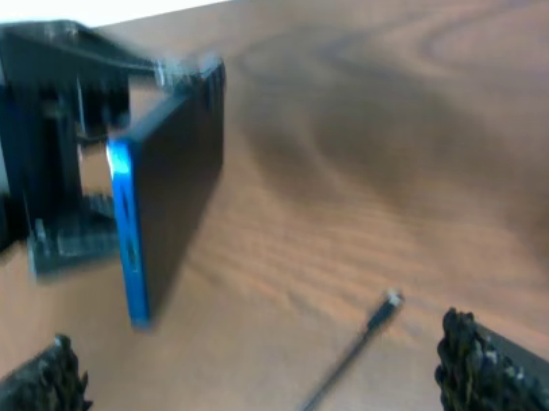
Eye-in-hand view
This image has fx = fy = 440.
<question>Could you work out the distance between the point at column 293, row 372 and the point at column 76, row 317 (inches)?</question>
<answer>10.0 inches</answer>
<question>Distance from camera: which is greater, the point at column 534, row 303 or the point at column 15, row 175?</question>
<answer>The point at column 534, row 303</answer>
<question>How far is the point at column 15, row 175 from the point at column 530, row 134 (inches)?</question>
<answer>12.7 inches</answer>
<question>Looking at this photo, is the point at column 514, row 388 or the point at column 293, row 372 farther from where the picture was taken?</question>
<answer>The point at column 293, row 372</answer>
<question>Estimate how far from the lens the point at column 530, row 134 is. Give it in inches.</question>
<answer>12.5 inches</answer>
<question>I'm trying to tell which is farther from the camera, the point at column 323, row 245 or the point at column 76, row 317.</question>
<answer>The point at column 76, row 317</answer>
